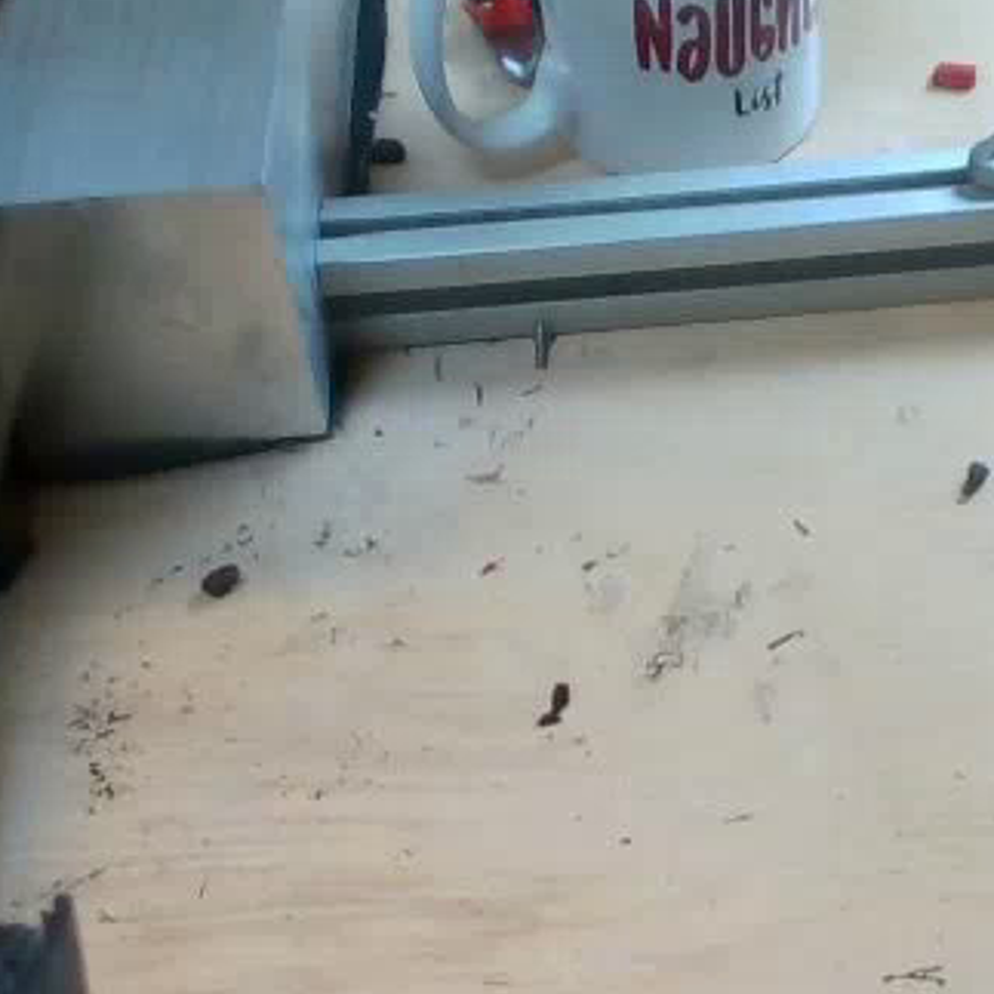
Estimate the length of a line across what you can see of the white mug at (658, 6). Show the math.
Actual size ≈ 11.6 cm
Opposite edges: (413, 6), (817, 6)
Size in pixels = 817 − 413 = 404 px
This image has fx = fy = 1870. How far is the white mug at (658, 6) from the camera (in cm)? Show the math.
Distance from the camera = focal length × actual size / size in pixels = 1870 × 11.6 / 404 = 53.7 cm
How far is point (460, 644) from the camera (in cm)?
44.4
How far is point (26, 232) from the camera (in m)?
0.438
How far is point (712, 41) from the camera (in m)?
0.527
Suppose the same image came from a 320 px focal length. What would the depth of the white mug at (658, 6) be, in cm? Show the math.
Distance from the camera = focal length × actual size / size in pixels = 320 × 11.6 / 404 = 9.2 cm
